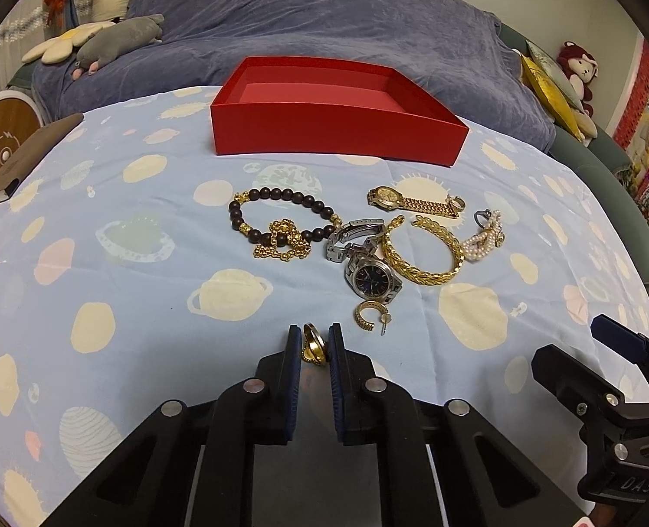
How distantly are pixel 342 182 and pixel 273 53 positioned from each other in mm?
723

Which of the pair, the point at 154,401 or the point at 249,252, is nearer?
the point at 154,401

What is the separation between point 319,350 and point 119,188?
21.0 cm

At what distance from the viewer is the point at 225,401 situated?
67 mm

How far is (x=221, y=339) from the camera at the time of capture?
0.120 metres

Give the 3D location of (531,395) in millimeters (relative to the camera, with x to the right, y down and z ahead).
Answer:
(133, 83, 118)

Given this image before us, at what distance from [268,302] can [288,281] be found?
0.017 m

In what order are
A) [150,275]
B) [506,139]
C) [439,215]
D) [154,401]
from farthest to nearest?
[506,139] > [439,215] > [150,275] > [154,401]

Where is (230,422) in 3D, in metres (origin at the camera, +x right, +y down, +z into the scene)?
(-0.025, 0.042, 0.059)

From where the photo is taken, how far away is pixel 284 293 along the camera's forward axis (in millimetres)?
141

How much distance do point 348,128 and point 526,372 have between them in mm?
232

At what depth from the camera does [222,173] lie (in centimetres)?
19.6

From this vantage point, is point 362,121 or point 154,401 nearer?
point 154,401

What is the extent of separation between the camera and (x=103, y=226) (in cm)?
15.0

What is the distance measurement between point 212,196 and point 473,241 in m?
0.197

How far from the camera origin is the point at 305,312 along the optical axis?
137mm

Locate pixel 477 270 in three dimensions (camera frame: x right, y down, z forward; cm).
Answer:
(11.1, 0.4, 17.3)

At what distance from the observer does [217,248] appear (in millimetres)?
153

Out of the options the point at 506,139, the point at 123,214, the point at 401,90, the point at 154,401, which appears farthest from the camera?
the point at 506,139

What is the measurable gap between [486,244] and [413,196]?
72mm

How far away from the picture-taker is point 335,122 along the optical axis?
0.204 m

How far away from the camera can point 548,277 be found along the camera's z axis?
0.184 meters
